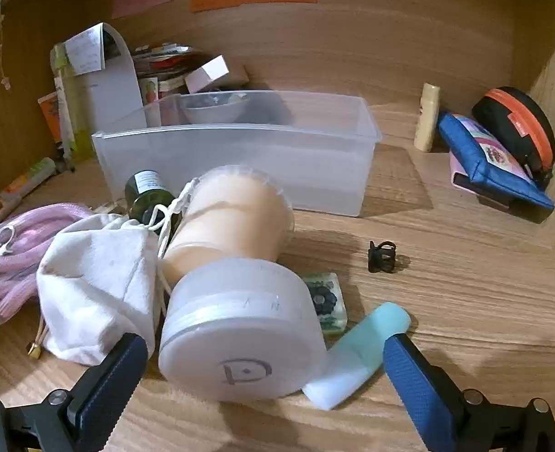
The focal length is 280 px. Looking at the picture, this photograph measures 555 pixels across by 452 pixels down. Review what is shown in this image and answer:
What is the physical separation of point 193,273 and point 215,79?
1.147ft

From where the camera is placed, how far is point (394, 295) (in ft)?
0.542

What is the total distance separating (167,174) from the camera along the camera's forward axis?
0.791 ft

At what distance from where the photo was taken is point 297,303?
9.5 cm

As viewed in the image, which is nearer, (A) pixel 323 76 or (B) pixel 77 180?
(B) pixel 77 180

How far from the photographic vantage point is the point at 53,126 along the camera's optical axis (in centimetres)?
38.0

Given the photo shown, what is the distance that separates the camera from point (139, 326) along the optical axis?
102 millimetres

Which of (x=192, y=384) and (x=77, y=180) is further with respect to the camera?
(x=77, y=180)

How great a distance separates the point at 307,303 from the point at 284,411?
0.057 metres

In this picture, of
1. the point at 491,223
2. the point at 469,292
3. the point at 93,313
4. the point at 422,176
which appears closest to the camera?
the point at 93,313

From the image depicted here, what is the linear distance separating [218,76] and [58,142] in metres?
0.333

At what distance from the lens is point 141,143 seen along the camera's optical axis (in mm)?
222

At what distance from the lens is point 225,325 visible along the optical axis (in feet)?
0.268

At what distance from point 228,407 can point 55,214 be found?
18.3 cm

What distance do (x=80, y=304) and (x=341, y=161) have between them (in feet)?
0.609

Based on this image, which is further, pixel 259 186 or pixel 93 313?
pixel 259 186

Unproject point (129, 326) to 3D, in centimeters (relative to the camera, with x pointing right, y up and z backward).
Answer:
(-5.9, -3.9, -9.6)

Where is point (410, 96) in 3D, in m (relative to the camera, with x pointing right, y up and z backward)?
(0.204, 0.203, -0.370)

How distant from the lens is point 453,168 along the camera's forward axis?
0.289 metres

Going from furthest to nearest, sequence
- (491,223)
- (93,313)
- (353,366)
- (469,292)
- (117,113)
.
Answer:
(117,113) > (491,223) > (469,292) > (353,366) > (93,313)

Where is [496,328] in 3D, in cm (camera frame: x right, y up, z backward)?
(14.7, -6.2, -13.7)

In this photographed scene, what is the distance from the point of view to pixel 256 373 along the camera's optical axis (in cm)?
9.7

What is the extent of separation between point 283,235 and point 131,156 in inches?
6.90
